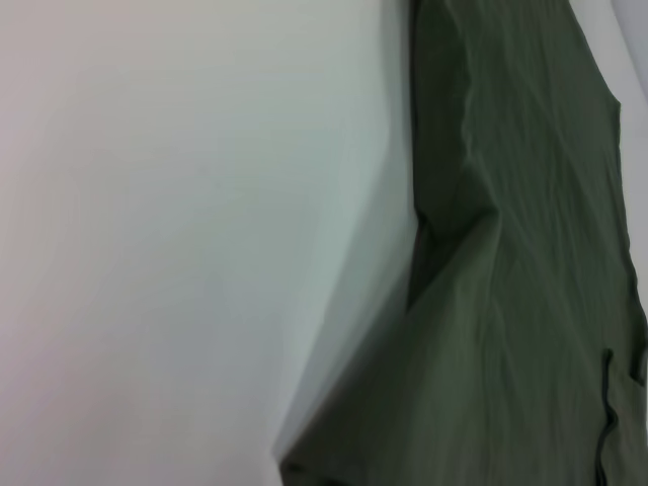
Depth of point x=427, y=361 from the viewer?
26.1 centimeters

Estimate the real-world distance between point x=151, y=234 and point x=424, y=252.
16.3 centimeters

depth of point x=402, y=170
30.7 centimeters

Order point x=424, y=252 and point x=151, y=234 by distance to the camera: which is closest?
point x=151, y=234

What's the depth of point x=203, y=306 in this frame?
18.4 centimeters

